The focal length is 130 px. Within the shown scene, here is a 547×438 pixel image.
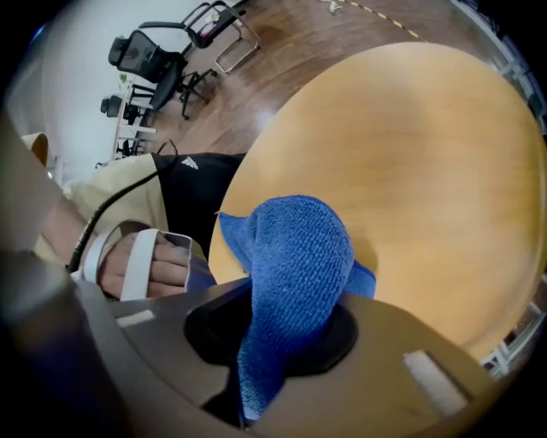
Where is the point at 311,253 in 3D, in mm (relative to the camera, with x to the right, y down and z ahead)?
(19, 20, 64)

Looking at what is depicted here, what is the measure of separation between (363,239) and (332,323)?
86 millimetres

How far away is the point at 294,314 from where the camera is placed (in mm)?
56

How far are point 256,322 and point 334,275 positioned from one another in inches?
2.03

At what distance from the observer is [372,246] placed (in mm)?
108

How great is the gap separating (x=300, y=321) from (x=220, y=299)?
1.68 inches

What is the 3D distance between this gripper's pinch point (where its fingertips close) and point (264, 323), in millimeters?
48

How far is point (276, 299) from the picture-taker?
61mm

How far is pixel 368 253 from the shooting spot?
11.0 cm

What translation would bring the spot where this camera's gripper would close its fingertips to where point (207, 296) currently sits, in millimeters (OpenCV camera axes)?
(-29, -10, -49)

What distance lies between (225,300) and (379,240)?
0.138m

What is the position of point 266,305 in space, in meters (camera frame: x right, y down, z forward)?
(-0.005, 0.050, 0.062)

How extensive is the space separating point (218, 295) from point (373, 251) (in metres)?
0.137

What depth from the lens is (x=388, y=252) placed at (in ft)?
0.330

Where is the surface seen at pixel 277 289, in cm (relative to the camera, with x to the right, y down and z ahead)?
(0.1, 4.0, 6.3)

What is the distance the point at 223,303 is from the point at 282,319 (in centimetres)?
3.2

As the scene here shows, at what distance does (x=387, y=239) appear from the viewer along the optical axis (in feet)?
0.330

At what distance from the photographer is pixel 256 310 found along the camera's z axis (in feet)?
0.211

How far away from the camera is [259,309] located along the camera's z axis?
63mm

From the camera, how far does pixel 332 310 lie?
2.32 inches
